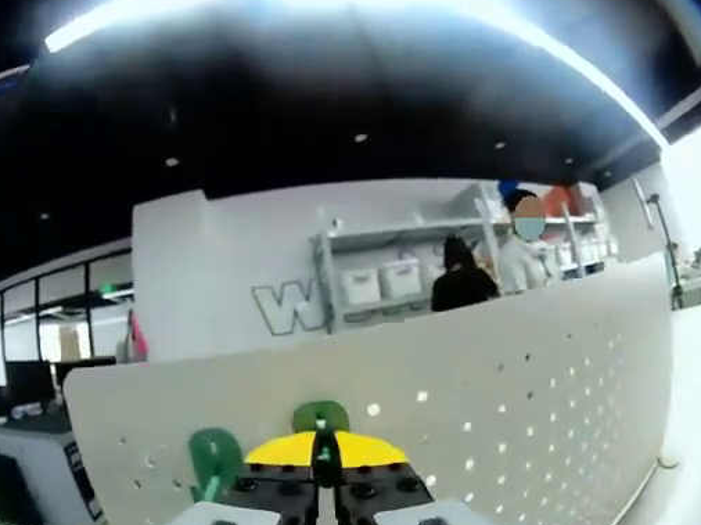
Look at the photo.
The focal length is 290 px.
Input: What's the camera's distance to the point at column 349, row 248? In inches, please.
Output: It's 101.1 in away.
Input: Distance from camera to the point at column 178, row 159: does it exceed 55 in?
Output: yep
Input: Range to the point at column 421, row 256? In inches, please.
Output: Estimated at 115.8 in.
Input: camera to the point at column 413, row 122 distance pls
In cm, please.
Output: It's 235.7 cm away.
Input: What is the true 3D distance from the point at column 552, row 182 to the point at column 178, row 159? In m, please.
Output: 4.817 m or so.
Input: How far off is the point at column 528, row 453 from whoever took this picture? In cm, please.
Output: 13.7 cm.
